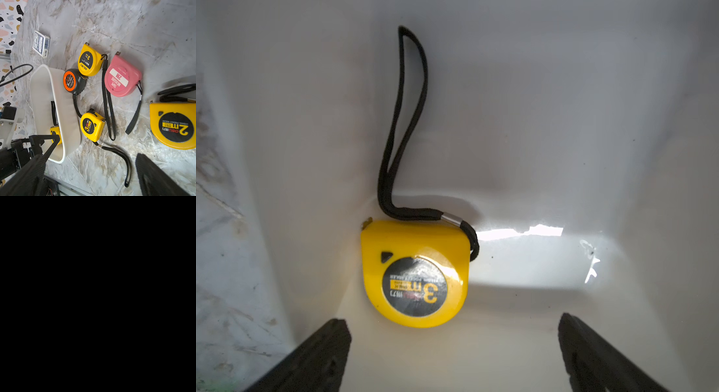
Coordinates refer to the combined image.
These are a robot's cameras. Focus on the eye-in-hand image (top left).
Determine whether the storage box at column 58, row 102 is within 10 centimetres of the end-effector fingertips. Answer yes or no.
No.

